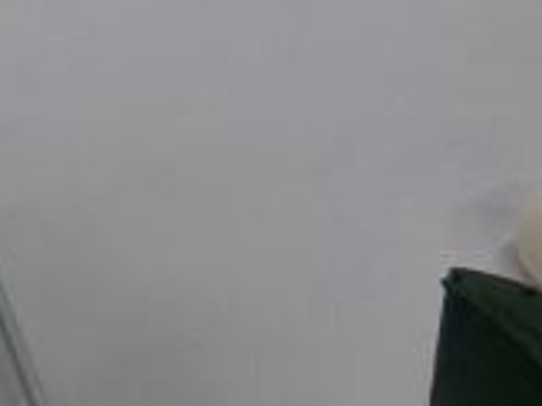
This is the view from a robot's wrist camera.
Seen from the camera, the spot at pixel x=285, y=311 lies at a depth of 0.23 m.
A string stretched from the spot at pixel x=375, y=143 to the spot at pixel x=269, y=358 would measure 0.11 m.
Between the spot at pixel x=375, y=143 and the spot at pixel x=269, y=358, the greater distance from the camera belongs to the spot at pixel x=375, y=143.
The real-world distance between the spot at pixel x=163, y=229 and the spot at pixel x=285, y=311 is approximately 0.05 m.
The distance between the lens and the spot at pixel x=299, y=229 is 0.26 m.
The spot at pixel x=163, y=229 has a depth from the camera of 0.24 m.
